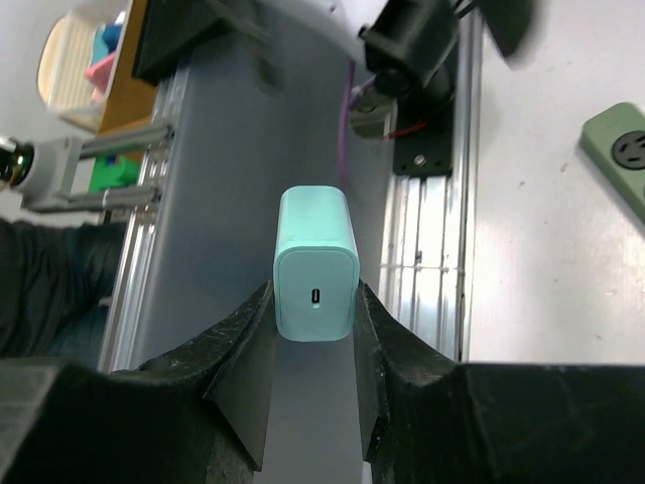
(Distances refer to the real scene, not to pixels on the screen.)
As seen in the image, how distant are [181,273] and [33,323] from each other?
542 mm

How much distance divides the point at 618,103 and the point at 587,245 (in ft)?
0.433

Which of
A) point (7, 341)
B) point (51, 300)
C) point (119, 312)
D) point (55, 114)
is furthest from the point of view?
point (55, 114)

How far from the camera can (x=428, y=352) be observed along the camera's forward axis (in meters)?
0.082

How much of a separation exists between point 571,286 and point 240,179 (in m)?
0.452

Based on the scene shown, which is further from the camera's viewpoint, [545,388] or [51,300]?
[51,300]

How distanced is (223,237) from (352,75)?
29.6cm

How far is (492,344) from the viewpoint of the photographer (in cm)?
38.6

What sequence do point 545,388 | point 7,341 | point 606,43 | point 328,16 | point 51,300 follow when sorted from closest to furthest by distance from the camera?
1. point 545,388
2. point 328,16
3. point 606,43
4. point 7,341
5. point 51,300

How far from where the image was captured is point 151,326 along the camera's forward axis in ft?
2.044

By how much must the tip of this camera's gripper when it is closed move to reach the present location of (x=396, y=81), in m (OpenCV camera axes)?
(0.068, -0.170, 0.228)

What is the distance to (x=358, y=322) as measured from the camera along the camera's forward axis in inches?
4.53

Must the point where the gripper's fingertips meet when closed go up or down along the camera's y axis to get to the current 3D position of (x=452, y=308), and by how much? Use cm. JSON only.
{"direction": "down", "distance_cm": 5.3}

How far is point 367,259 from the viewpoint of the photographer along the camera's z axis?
0.470 m

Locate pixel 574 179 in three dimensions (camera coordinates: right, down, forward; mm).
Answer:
(240, -59, 386)

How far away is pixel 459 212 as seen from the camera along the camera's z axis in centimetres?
43.2

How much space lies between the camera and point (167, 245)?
0.647 m

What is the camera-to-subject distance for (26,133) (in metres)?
1.194

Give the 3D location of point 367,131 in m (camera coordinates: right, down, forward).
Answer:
(0.047, -0.139, 0.508)

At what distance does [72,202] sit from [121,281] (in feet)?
0.759

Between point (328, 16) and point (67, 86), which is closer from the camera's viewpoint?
point (328, 16)

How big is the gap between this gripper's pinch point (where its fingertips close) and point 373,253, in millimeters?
324

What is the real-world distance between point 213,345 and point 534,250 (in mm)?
378

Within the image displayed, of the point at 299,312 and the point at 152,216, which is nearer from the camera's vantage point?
the point at 299,312

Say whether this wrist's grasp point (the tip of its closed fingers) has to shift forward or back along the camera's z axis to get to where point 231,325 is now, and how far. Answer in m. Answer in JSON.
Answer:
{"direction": "back", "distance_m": 0.051}

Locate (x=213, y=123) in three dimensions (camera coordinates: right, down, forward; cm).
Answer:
(-19.7, -19.5, 66.3)

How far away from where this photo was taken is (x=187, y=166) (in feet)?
2.198
